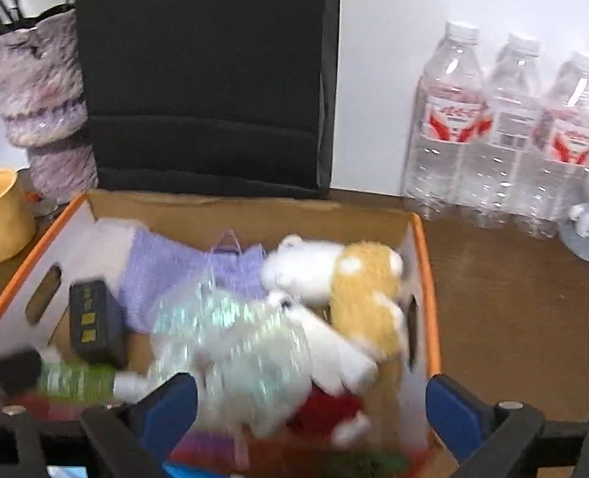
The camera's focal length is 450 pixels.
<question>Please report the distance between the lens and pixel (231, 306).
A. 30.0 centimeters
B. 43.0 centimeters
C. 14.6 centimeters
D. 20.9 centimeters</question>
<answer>A</answer>
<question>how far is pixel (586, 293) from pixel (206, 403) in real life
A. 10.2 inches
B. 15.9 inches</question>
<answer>B</answer>
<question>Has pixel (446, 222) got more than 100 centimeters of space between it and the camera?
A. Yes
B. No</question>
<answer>B</answer>
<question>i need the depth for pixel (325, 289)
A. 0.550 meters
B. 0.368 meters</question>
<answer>B</answer>
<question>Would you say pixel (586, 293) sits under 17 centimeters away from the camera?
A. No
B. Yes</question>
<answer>A</answer>
